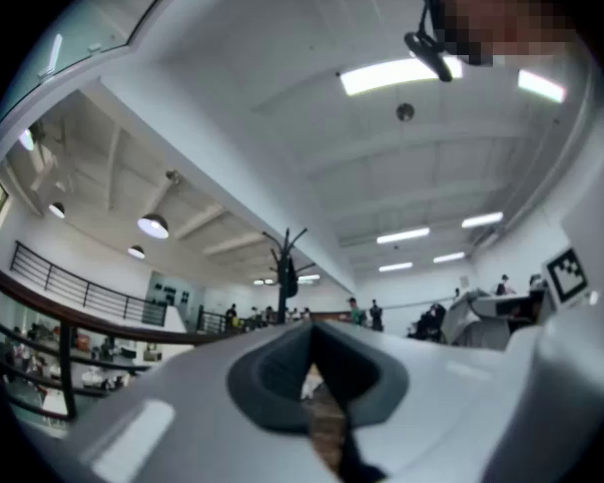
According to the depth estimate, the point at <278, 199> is 206 cm from the camera.
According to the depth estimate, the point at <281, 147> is 233 cm from the camera.
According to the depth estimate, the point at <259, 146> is 185 cm from the camera.
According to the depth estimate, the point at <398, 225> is 408 cm from the camera.
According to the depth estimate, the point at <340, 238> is 488 cm from the camera.
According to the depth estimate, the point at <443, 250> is 469 cm from the camera.
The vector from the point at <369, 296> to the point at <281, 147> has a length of 610 cm.
